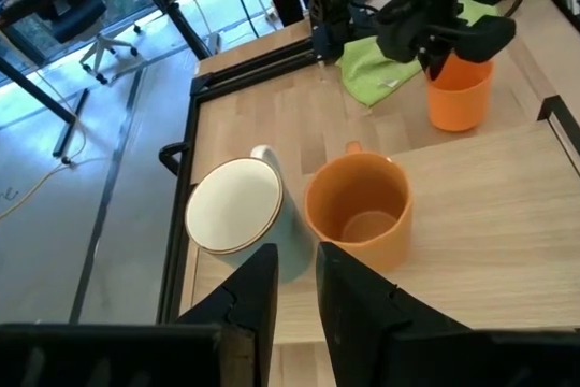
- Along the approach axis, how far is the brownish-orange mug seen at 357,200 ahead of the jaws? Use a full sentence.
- Along the gripper's pointing direction, the brownish-orange mug seen at 357,200 lies ahead of the fingertips by 226mm.
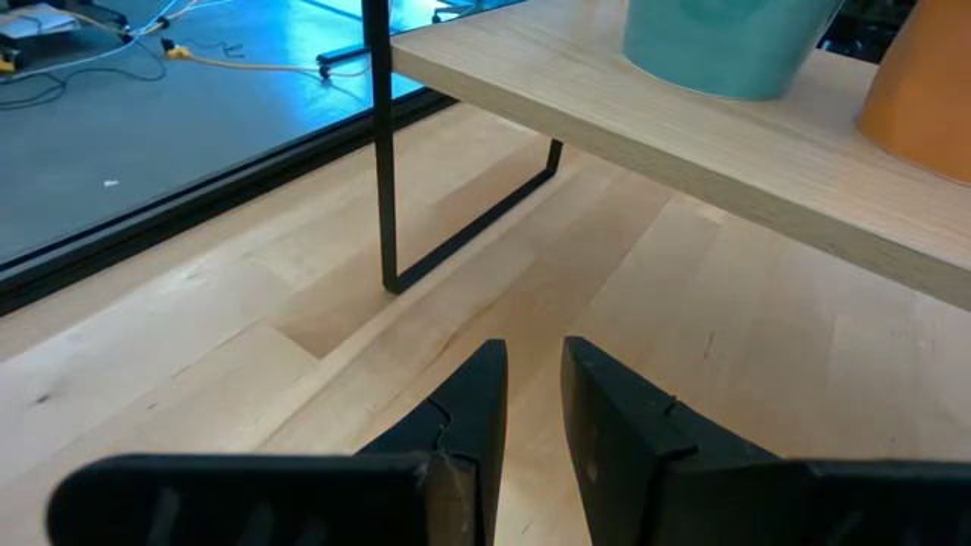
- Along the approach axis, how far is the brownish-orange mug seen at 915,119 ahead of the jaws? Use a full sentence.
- Along the gripper's pointing direction, the brownish-orange mug seen at 915,119 lies ahead of the fingertips by 81mm.
